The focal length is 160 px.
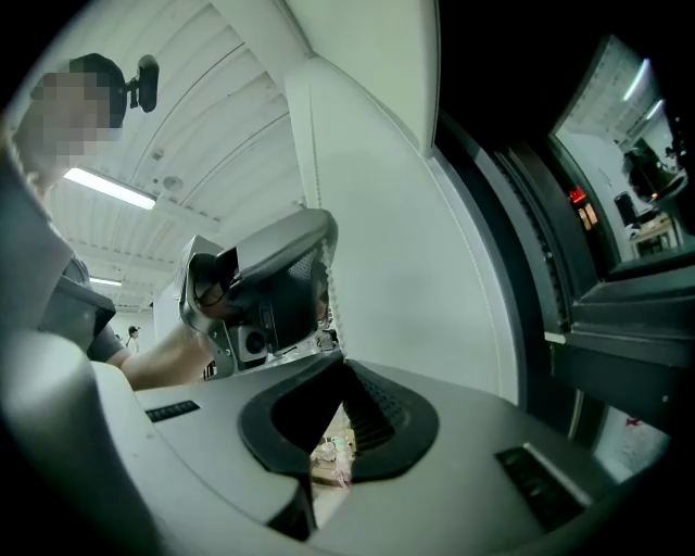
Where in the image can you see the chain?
[336, 312]

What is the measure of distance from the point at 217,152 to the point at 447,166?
6.032 feet

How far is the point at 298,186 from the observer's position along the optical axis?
5.501 ft

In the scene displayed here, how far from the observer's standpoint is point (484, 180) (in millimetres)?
161

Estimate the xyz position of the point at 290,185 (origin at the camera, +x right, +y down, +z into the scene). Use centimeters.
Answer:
(-61.6, -103.7, 168.0)

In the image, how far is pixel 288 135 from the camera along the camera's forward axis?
1175 mm

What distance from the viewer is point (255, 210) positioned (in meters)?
1.79

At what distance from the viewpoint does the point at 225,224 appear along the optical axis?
73.92 inches

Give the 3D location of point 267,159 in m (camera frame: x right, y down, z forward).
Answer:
(-0.766, -1.168, 1.344)

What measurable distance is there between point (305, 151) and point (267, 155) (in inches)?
59.59

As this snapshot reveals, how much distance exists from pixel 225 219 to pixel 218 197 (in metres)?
0.39

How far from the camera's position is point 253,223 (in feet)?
6.01

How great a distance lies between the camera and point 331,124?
297mm

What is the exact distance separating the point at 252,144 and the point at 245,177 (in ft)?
1.33

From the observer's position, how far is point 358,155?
258 millimetres
